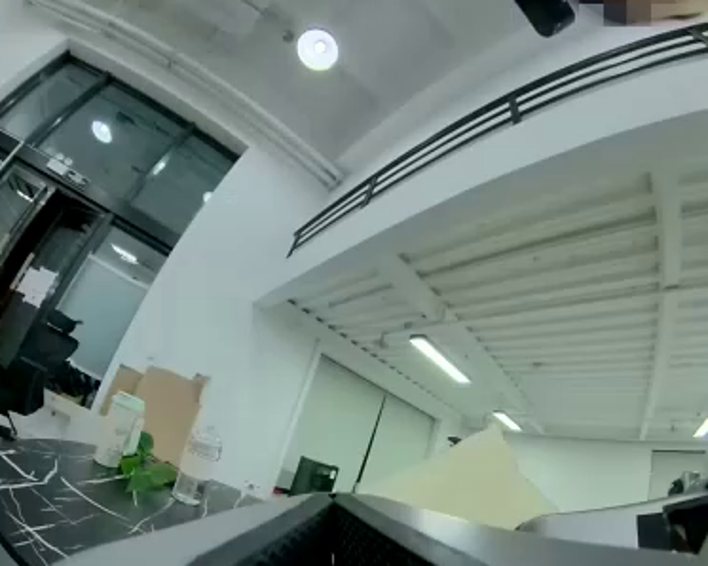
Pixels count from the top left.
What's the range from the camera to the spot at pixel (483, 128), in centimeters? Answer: 232.6 cm
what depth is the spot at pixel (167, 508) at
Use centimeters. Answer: 40.0 cm
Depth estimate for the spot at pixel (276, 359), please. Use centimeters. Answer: 351.9 cm
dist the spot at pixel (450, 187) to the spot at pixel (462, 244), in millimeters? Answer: 648 mm
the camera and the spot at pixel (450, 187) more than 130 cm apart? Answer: yes
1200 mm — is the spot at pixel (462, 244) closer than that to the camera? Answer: no
